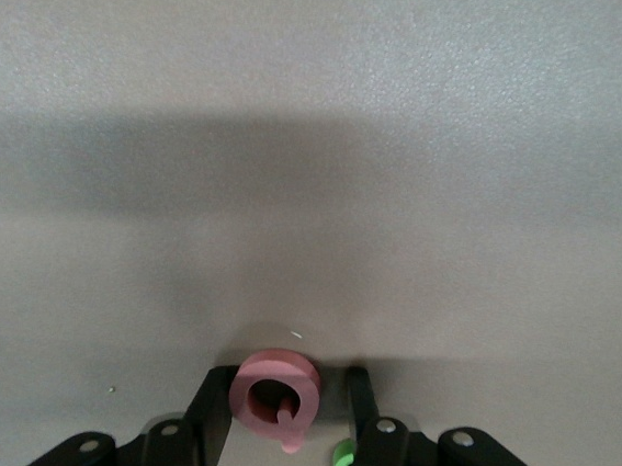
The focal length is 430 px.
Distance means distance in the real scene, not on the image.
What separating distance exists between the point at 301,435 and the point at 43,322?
0.101 m

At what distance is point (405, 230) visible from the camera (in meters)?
0.137

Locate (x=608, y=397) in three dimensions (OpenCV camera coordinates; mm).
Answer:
(106, 59, 148)

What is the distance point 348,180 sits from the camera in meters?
0.133

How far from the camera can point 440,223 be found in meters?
0.135

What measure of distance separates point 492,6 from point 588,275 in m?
0.090

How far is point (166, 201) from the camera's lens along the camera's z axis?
5.44 inches

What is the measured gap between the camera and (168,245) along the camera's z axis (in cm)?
14.2

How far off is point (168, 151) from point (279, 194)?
3.7cm

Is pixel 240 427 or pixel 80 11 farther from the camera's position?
pixel 240 427

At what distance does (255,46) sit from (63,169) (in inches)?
2.89

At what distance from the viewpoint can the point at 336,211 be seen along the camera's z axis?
0.136 m

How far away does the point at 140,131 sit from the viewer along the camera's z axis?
13.3cm

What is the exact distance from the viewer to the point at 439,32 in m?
0.122

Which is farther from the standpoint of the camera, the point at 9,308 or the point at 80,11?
the point at 9,308

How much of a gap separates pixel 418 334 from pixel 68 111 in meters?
0.135

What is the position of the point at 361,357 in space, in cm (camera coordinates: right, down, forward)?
(1.8, 4.4, 14.9)

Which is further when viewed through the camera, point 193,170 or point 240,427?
point 240,427

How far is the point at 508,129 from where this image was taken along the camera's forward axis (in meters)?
0.127

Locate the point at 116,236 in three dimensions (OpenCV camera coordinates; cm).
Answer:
(-6.5, 0.1, 14.2)
